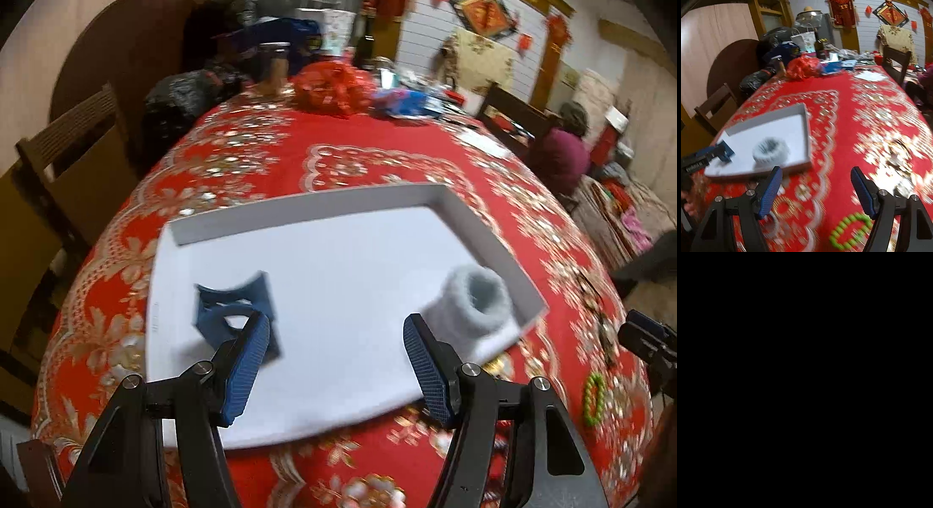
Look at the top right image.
How much distance separates the camera from the bottle near [818, 46]?
Answer:
approx. 79.2cm
Seen from the camera, which is farther off, the red tablecloth near [833, 108] or the red plastic bag near [802, 67]?
Answer:
the red plastic bag
Is the point at [792, 184] farther from the camera than the point at [779, 67]? Return a boolean.
Answer:
false
